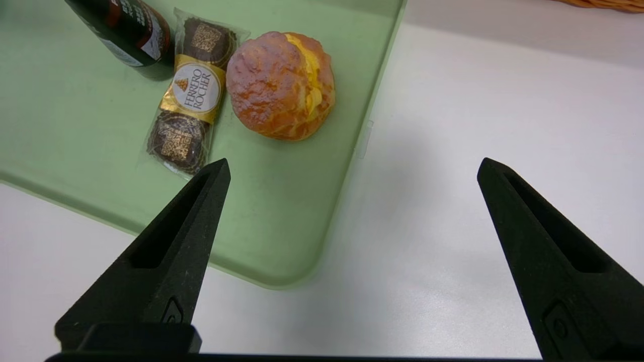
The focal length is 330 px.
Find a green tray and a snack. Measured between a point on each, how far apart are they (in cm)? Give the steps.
Green tray: pixel (79, 102), depth ≈ 29.0 cm
Snack: pixel (280, 86), depth ≈ 20.3 cm
Offset across the image ≈ 19.3 cm
Depth offset = 29.0 - 20.3 = 8.7 cm
Straight-line distance = sqrt(offset across the image^2 + depth offset^2) = sqrt(19.3^2 + 8.7^2) = 21.2 cm
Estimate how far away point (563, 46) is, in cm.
23.8
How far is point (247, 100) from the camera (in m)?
0.209
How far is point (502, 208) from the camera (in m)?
0.098
